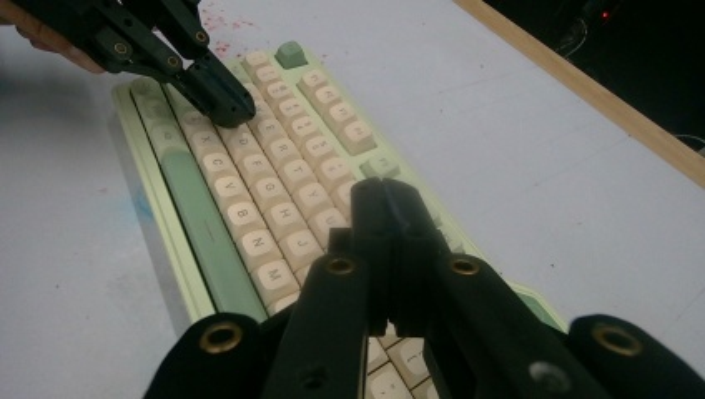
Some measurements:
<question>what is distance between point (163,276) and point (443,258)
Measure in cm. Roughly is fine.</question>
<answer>16</answer>
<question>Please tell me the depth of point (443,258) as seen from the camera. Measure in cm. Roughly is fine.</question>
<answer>8</answer>
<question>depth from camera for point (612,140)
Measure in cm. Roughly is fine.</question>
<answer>34</answer>
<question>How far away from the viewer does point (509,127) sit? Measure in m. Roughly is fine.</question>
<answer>0.32</answer>
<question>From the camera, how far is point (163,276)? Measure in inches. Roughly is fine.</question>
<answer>7</answer>
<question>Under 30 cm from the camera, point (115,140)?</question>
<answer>Yes.</answer>
